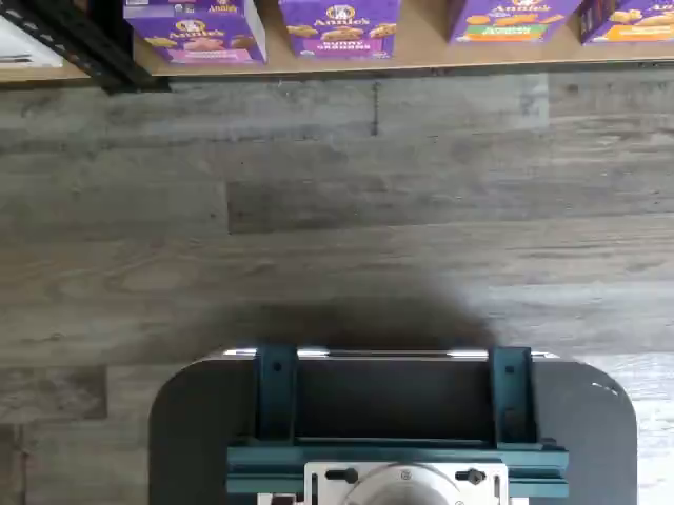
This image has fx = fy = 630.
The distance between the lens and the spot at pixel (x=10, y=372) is 100 centimeters.
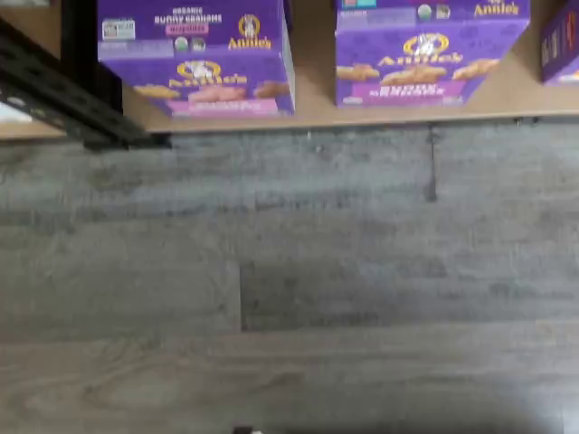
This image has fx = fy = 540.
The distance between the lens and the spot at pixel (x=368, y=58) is 45 centimeters.
